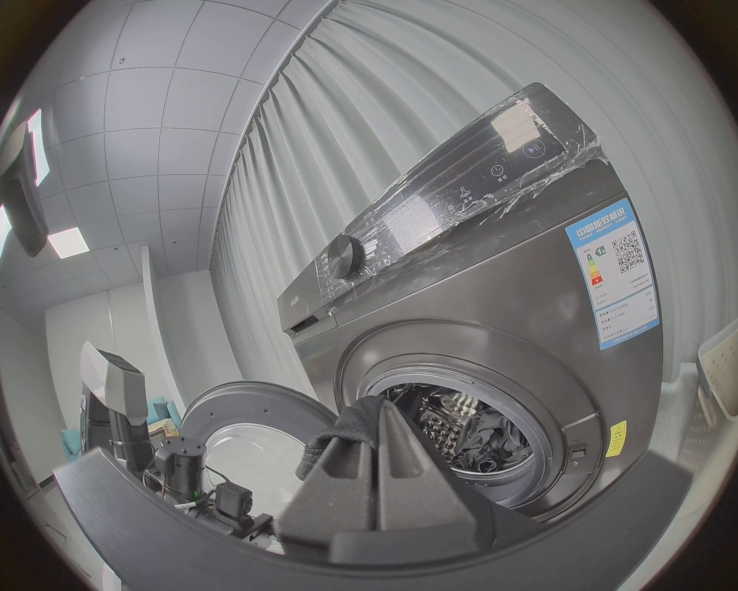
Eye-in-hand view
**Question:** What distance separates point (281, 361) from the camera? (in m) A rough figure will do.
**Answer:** 1.8

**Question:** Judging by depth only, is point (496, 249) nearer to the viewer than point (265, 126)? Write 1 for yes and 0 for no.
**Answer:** 1

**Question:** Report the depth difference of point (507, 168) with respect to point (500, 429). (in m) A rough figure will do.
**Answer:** -0.2

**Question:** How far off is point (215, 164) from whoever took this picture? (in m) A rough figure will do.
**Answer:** 1.8

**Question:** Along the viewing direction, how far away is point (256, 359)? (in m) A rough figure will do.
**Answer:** 2.3

